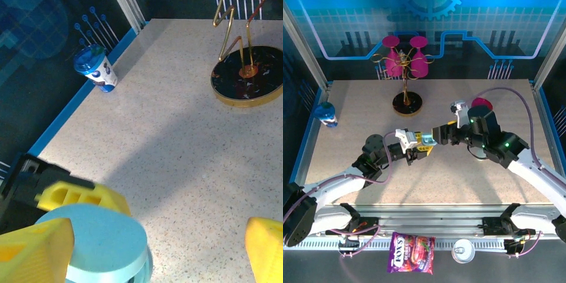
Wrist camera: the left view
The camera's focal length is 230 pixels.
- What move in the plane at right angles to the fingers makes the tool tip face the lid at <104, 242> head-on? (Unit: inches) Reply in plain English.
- Centering the claw on the lid at <104, 242> means moving it 1.0 inches left and 0.9 inches down.
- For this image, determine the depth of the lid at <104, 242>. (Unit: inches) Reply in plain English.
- Along the camera's viewing axis, the lid at <104, 242> is 4.5 inches out.
